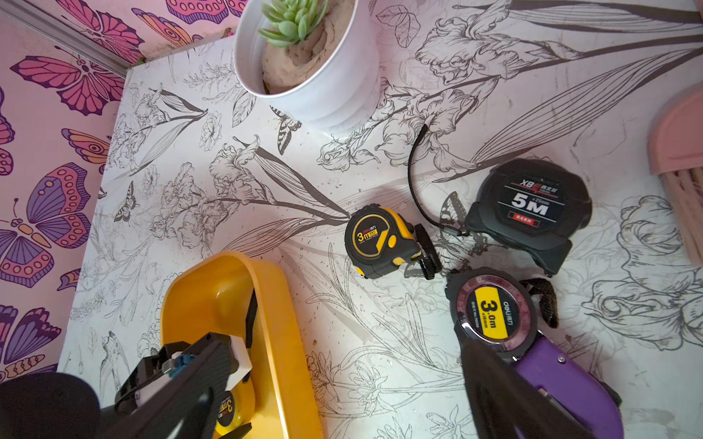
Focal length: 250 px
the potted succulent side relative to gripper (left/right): left
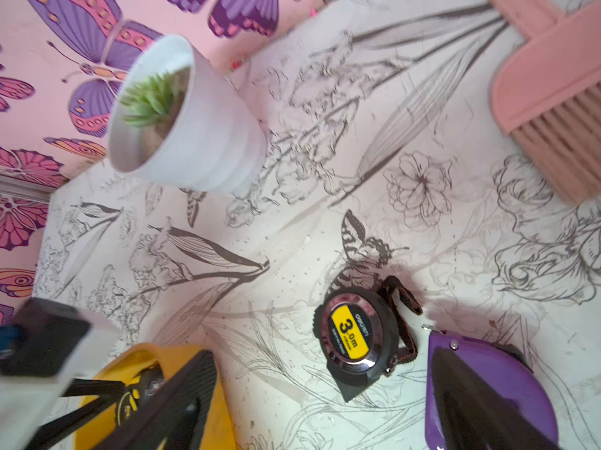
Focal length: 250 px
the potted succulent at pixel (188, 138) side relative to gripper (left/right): left
